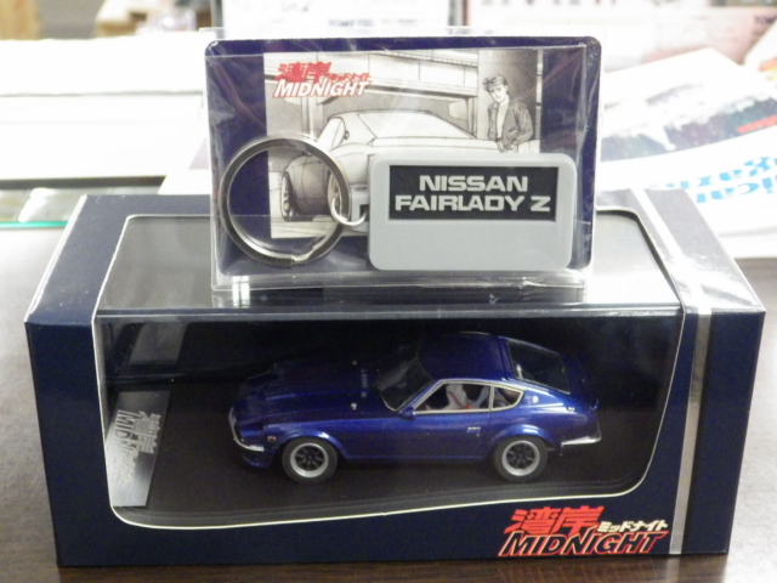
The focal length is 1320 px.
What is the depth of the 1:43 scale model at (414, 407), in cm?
34.8
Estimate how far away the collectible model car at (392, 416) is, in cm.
34.8
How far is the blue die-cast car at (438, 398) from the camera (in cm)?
34.8
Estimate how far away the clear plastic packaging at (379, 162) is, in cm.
30.1
